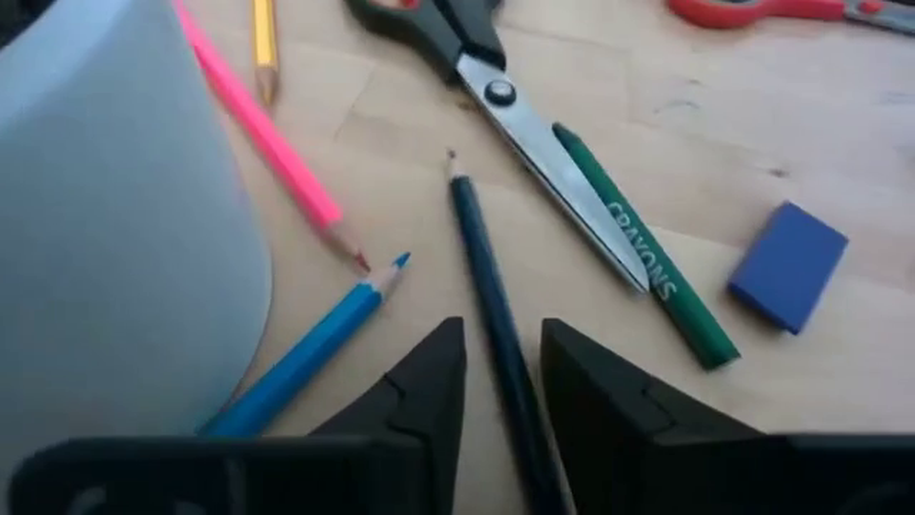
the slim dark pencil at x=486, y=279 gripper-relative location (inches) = left by 0.1, up by 0.4 and forward by 0.5
